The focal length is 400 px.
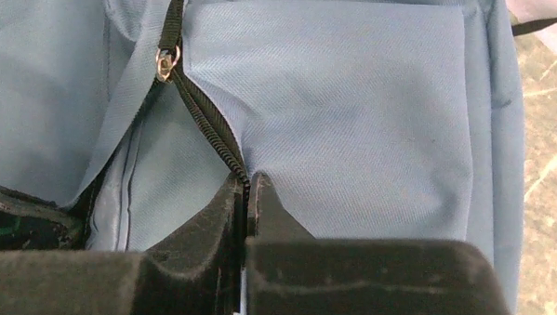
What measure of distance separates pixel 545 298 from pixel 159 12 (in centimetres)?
39.1

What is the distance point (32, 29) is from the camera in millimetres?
228

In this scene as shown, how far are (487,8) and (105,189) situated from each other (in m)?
0.241

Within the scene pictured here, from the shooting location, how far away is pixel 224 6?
0.211 meters

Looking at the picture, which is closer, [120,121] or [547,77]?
[120,121]

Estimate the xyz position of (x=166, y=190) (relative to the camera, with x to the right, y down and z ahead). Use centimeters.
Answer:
(-6.1, 1.8, 22.1)

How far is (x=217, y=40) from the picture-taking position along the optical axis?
0.205 meters

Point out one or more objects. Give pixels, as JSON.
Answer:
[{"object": "zip", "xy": [211, 131]}]

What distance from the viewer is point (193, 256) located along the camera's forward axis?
75mm

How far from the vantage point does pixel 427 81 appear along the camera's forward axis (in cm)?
21.4

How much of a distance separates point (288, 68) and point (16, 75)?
0.522ft

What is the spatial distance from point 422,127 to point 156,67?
0.465 feet

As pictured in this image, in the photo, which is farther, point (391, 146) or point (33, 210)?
point (391, 146)

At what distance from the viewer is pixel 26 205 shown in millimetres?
166

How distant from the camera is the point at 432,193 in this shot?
0.688 ft

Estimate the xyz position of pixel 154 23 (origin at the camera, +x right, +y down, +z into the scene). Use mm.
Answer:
(-68, -74, 216)

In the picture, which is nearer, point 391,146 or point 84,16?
point 391,146

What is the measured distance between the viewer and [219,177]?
0.726 feet
